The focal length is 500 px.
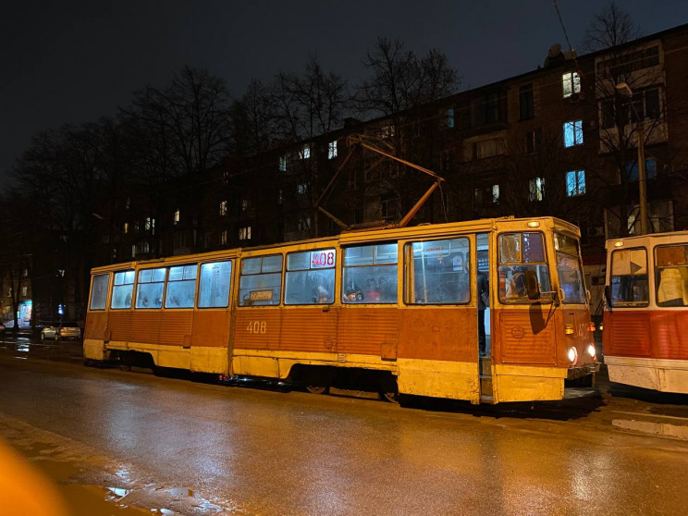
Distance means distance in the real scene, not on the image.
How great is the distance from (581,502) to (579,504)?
0.19 feet

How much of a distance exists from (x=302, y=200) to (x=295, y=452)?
2379 centimetres

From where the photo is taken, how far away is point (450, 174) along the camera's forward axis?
24172 millimetres

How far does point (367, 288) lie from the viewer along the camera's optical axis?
9.69 m

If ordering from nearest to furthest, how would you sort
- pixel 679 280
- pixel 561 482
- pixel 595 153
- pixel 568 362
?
pixel 561 482
pixel 568 362
pixel 679 280
pixel 595 153

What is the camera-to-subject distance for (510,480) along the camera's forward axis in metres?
5.30

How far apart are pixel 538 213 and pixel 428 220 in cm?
499

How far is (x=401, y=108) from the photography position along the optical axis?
2395 centimetres

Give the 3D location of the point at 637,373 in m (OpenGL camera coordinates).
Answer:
(5.47, -2.15, -9.41)

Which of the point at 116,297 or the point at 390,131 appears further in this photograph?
the point at 390,131

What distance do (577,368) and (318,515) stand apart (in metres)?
5.04

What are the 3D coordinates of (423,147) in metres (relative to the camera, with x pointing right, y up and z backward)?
(3.67, 5.08, -23.19)

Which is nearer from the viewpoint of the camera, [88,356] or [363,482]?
[363,482]

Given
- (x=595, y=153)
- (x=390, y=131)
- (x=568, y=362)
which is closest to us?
(x=568, y=362)

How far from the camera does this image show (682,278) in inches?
360

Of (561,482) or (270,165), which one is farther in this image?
(270,165)

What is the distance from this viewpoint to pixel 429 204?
23.7 metres

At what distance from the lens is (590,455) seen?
20.3ft

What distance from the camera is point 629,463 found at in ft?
19.2

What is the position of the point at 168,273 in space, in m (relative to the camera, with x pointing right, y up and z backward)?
(-4.91, -0.43, -14.16)

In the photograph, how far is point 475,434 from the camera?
730 cm

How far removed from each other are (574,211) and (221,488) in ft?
79.7

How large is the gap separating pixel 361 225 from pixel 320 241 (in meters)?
0.91
